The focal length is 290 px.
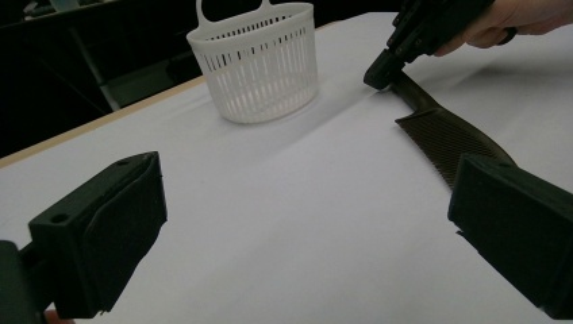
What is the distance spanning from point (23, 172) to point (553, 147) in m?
0.502

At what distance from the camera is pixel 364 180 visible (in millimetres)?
224

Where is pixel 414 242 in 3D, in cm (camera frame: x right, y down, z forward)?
(7.6, 4.8, 17.4)

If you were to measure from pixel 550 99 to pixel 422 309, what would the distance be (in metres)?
0.258

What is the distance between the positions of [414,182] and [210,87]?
0.224m

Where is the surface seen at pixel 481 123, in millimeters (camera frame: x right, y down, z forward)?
(174, -35, 260)

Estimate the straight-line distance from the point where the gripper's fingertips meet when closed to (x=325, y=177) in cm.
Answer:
12.5

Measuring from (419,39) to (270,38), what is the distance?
146 millimetres

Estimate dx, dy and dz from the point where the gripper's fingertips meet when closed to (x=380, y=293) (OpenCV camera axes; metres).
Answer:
(0.039, 0.067, 0.041)

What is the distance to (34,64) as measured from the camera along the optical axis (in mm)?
1342

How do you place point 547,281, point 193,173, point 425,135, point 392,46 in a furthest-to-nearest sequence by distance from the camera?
1. point 392,46
2. point 193,173
3. point 425,135
4. point 547,281

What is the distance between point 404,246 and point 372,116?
0.159 m

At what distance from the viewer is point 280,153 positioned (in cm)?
27.1

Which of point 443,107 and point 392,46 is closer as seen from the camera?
point 443,107

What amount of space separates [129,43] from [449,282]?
164.9 centimetres

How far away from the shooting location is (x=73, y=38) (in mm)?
1302

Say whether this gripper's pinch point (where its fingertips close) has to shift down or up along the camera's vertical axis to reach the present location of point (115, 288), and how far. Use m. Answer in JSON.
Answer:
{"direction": "down", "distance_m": 0.027}

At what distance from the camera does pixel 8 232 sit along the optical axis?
238mm

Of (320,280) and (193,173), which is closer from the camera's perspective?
(320,280)

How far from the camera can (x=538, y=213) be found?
6.3 centimetres

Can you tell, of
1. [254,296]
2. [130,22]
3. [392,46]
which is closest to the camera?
[254,296]

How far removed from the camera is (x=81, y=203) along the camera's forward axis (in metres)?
0.061

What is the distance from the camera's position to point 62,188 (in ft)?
0.923

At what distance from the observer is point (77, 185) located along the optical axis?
0.281 m

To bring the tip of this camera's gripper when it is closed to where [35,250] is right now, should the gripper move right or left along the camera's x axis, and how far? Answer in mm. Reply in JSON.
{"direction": "left", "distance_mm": 59}

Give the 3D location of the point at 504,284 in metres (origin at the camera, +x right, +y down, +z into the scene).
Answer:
(0.110, 0.062, 0.147)
